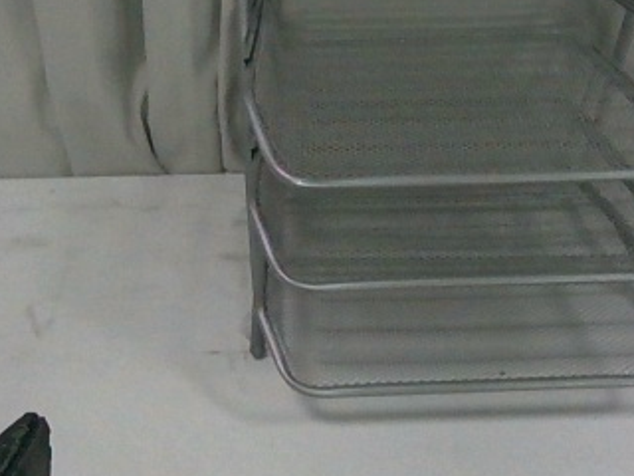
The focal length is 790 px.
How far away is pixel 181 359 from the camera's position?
20.51 inches

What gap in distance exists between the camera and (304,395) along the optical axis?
49.5 cm

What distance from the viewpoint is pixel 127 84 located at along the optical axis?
67.5 centimetres

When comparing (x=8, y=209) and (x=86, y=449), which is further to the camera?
(x=8, y=209)

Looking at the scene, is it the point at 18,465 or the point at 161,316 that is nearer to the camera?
the point at 18,465

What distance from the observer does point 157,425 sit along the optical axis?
46.9 centimetres

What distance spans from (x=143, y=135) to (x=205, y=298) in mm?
197

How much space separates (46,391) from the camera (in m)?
0.493

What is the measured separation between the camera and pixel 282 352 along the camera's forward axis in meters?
0.452

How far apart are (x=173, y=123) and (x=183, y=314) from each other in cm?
20.4

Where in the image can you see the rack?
(496, 133)

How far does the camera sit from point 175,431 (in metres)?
0.466

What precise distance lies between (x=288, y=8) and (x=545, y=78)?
23.3 cm

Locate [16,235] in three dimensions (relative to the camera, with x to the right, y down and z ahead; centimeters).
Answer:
(-25.3, -0.3, 65.2)

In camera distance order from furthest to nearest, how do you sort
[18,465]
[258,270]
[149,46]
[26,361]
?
1. [149,46]
2. [26,361]
3. [258,270]
4. [18,465]

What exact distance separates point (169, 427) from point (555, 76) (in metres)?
0.435

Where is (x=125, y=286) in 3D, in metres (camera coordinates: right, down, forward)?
(-0.145, 0.037, 0.590)

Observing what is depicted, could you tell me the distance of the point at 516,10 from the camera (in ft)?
2.351
